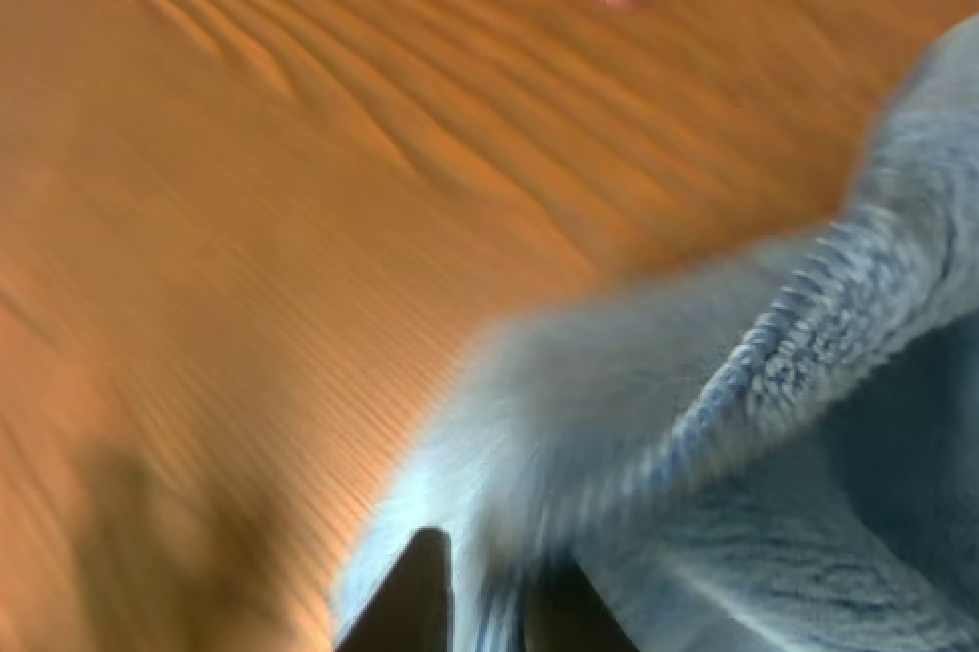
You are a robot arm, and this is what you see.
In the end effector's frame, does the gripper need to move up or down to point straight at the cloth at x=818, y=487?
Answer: down
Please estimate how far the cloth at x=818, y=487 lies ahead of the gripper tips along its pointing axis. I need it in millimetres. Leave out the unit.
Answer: 74
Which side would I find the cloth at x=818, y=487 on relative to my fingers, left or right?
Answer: right
